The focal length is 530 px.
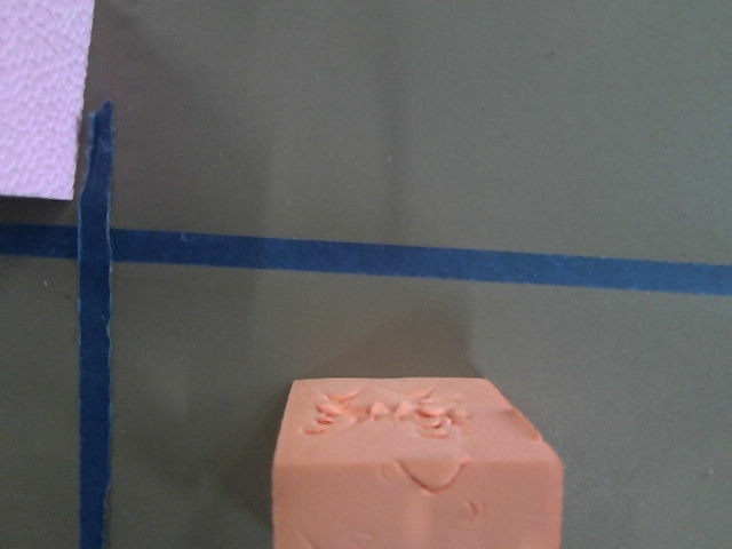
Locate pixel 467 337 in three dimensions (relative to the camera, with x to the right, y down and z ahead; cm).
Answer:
(3.2, 2.0, 17.0)

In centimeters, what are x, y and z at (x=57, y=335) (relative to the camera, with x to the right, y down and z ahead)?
(-9.4, 1.8, 16.2)

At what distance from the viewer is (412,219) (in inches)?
6.48

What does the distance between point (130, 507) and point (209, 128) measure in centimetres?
12.2

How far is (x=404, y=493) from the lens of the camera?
0.360ft

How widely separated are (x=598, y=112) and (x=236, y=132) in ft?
0.365

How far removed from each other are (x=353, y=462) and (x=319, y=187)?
0.085 m

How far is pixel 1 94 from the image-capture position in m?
0.116

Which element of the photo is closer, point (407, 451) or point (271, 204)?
point (407, 451)

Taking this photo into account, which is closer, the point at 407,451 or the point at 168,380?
the point at 407,451

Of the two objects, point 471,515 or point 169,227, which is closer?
point 471,515

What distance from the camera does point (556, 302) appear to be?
170 millimetres

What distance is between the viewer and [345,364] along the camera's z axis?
16.8cm

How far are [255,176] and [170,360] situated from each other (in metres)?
0.063

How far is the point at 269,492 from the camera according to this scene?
17.1 cm

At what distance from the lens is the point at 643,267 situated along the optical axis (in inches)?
6.73

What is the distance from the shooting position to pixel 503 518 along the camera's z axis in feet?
0.366

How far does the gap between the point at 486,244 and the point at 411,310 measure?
3.2 centimetres

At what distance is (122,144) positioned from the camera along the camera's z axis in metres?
0.157

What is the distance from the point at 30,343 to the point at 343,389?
9.7 cm

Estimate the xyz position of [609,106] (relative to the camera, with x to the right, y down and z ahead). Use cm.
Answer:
(7.5, -5.3, 16.4)
